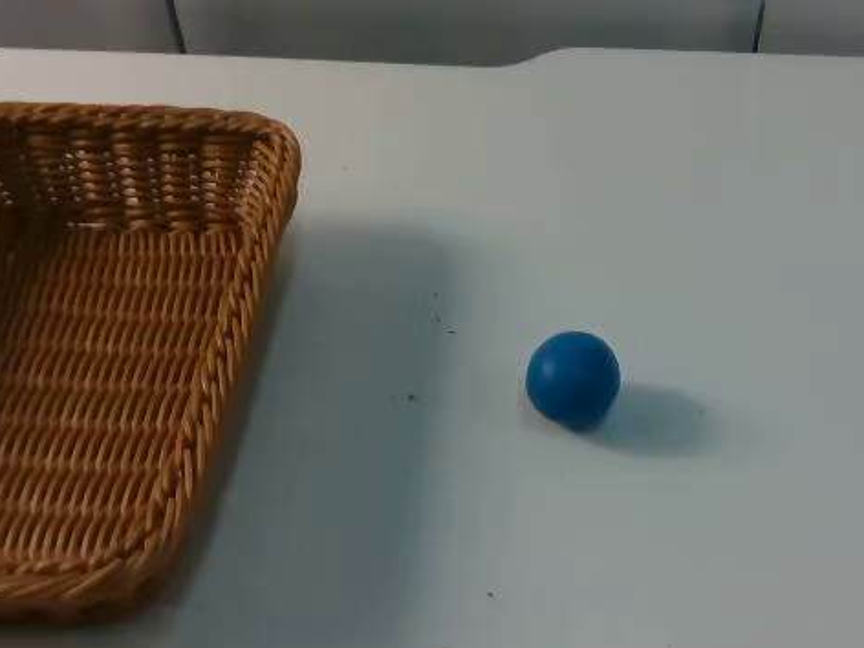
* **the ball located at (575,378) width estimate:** 43 mm
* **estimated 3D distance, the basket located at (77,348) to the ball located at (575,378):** 245 mm
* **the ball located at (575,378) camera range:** 497 mm
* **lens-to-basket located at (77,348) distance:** 545 mm
